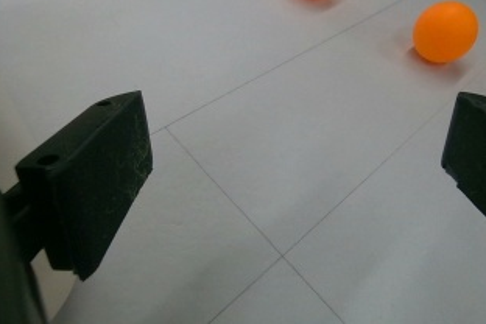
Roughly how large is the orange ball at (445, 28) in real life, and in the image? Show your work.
Real size ≈ 3.9 cm
Edges: (445, 2), (445, 63)
Size in pixels = 63 − 2 = 61 px
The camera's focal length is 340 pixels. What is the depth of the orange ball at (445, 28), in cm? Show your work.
Distance = focal length × real size ÷ size in pixels = 340 × 3.9 ÷ 61 = 21.7 cm
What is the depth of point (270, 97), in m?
0.203
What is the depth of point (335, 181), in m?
0.169
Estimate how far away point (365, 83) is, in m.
0.219
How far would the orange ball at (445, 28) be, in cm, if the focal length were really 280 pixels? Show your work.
Distance = focal length × real size ÷ size in pixels = 280 × 3.9 ÷ 61 = 17.9 cm
